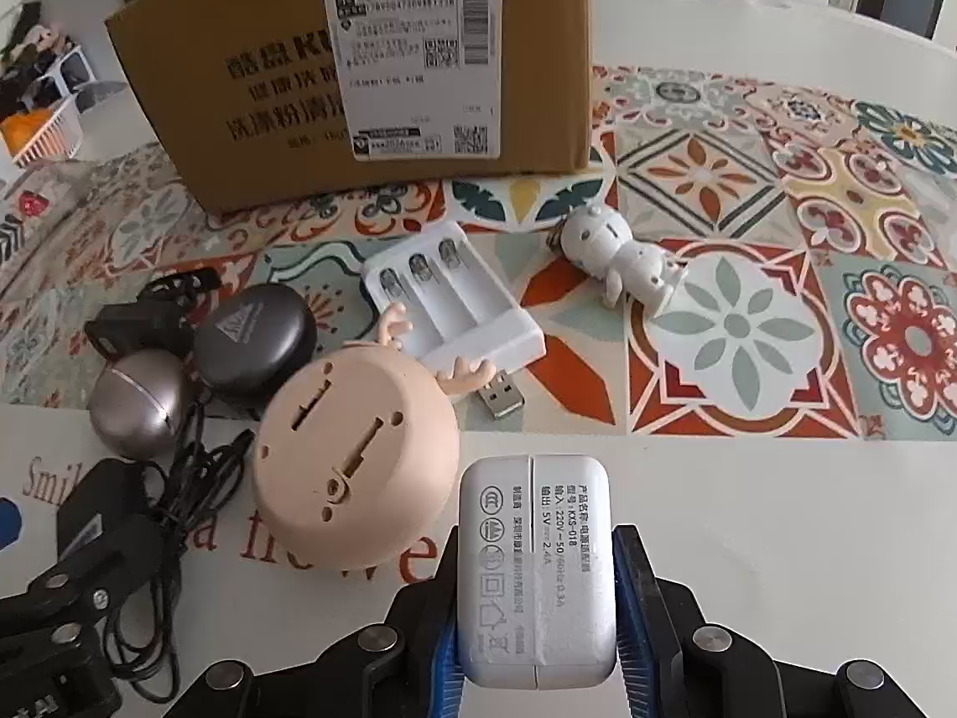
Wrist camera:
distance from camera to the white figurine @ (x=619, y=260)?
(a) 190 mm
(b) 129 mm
(a) 190 mm
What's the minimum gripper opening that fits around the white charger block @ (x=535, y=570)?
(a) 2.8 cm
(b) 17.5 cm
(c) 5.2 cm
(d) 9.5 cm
(a) 2.8 cm
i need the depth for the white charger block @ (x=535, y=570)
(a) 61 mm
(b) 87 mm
(b) 87 mm
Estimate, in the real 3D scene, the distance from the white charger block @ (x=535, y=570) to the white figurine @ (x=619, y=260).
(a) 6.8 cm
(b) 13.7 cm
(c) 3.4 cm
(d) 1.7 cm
(b) 13.7 cm
